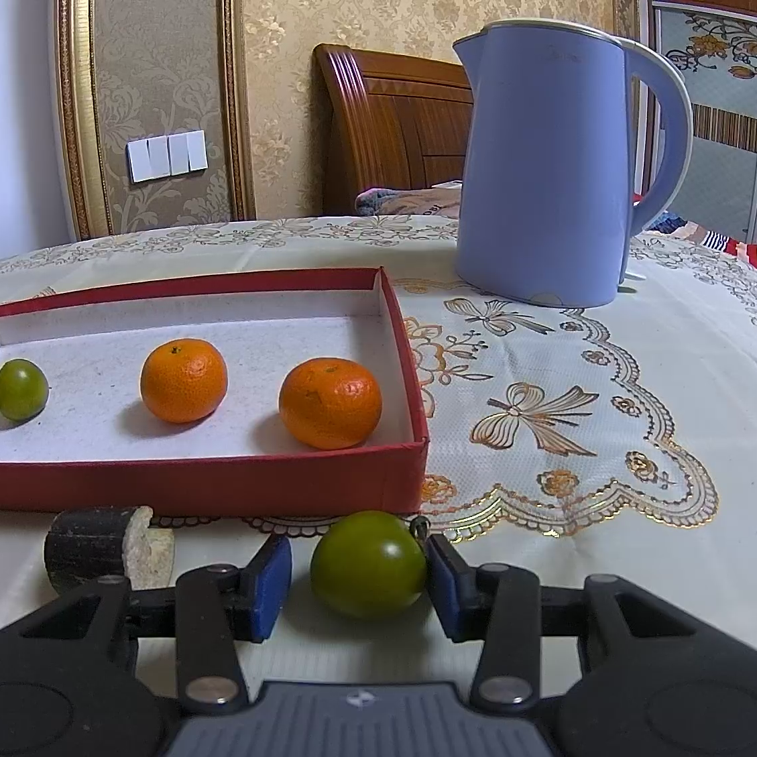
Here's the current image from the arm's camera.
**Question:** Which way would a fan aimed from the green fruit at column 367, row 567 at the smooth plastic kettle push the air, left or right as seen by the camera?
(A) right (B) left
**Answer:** (A) right

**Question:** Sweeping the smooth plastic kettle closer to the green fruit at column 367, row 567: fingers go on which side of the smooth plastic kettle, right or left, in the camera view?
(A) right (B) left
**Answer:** (A) right

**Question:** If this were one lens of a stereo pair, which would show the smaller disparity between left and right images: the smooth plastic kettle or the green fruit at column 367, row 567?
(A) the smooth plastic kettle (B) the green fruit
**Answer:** (A) the smooth plastic kettle

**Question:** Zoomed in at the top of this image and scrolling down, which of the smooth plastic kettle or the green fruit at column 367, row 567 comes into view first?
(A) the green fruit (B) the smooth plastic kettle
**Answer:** (B) the smooth plastic kettle

